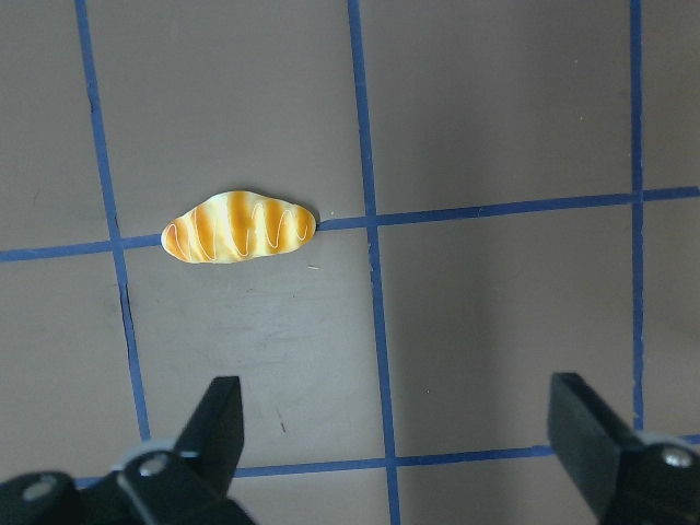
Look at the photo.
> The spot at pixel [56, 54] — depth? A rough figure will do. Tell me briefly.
Maybe 0.45 m.
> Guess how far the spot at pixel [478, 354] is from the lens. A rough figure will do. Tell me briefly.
Roughly 0.49 m from the viewpoint.
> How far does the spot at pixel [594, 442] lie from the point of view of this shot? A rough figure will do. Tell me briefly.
Estimated at 0.12 m.
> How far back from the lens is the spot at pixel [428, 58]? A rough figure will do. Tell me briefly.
Depth: 0.45 m.
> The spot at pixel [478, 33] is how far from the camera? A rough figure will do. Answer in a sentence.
I'd say 0.44 m.
